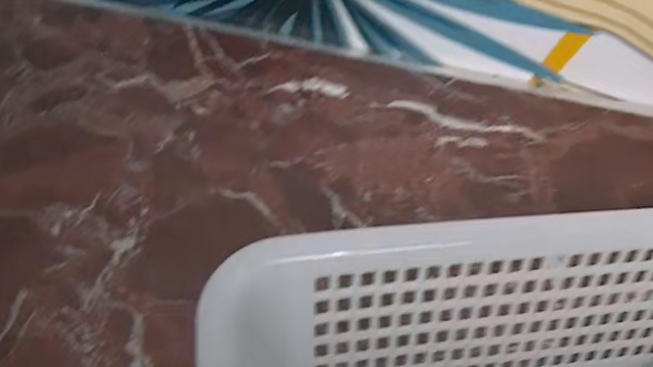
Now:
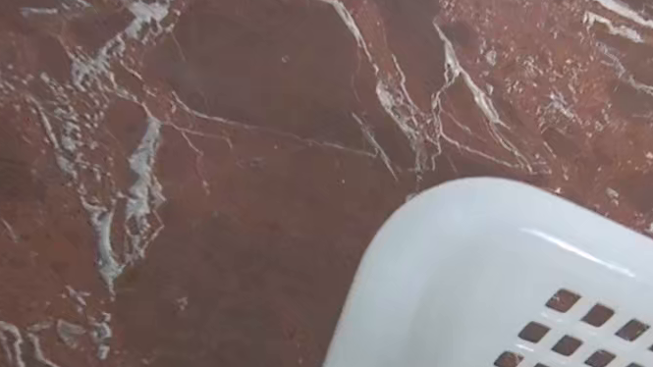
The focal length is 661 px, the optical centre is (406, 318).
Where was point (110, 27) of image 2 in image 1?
[100, 263]
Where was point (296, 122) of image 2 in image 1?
hidden
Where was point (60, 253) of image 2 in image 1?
out of view
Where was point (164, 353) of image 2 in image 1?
out of view
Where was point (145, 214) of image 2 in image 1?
out of view
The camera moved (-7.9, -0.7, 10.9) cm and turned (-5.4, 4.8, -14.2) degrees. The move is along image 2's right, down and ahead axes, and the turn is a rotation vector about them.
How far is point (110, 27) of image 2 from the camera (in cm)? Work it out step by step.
Same point in image 1: (100, 263)
Lens distortion: small, but non-square pixels can throw off triangulation
Depth by eye ≈ 25.4 cm
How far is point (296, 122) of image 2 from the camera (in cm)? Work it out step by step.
Same point in image 1: hidden, so can't triangulate
Depth by eye ≈ 26.8 cm
